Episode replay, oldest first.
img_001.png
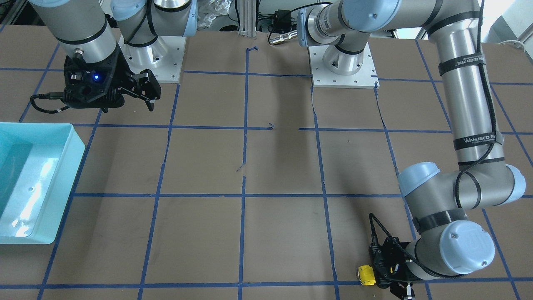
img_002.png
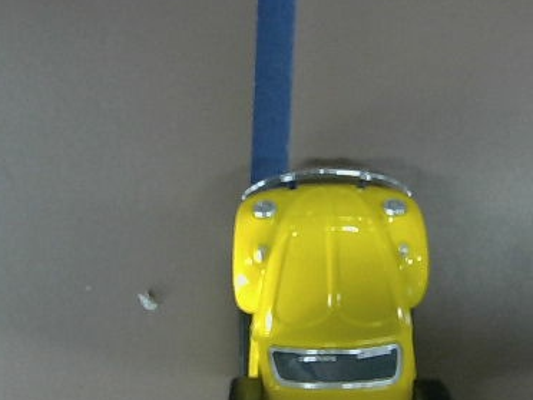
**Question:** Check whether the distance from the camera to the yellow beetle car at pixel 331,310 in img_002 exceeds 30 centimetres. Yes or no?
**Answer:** No.

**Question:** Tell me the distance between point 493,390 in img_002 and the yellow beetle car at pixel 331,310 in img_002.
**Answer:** ~6.8 centimetres.

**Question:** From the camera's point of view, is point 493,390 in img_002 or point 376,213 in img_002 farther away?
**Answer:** Point 493,390 in img_002.

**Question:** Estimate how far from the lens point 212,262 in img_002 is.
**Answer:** ~18.3 centimetres.

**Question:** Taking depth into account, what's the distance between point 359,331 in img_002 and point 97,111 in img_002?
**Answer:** ~9.0 centimetres.

